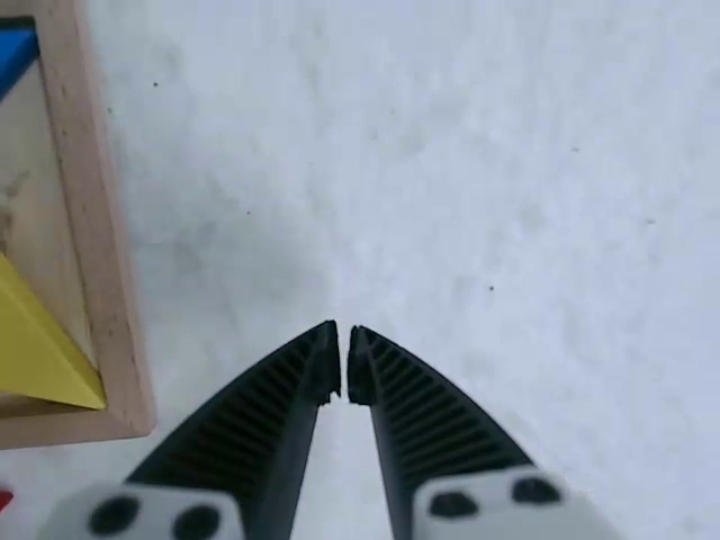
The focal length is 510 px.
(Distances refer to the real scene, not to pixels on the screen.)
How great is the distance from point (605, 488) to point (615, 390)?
0.034 metres

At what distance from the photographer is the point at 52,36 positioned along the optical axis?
0.121m

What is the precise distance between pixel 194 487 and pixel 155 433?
8.1 centimetres

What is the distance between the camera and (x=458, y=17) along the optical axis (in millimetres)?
134

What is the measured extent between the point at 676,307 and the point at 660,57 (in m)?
0.072

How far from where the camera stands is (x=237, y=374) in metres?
0.150

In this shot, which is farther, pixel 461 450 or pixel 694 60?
pixel 694 60

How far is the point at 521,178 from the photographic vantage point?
0.144 m

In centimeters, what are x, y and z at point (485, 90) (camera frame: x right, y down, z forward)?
(3.1, -4.9, 13.8)

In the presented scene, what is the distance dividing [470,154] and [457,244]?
25 mm

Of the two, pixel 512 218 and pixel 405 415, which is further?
pixel 512 218

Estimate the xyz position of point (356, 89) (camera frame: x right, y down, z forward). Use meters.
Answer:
(-0.004, -0.048, 0.136)

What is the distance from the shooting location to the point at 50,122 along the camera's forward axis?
0.130m

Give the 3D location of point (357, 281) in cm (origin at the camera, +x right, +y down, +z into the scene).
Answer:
(-0.4, 0.3, 14.6)

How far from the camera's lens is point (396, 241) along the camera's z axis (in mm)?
145

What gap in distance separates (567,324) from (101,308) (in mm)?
132

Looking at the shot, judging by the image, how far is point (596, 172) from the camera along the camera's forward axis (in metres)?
0.145

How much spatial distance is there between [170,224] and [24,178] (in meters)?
0.038

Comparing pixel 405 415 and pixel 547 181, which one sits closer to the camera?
pixel 405 415

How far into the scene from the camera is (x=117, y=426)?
0.141 m

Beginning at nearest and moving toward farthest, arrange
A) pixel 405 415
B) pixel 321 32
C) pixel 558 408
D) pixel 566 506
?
pixel 566 506 → pixel 405 415 → pixel 321 32 → pixel 558 408

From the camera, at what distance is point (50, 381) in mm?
135

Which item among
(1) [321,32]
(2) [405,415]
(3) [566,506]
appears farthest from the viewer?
(1) [321,32]
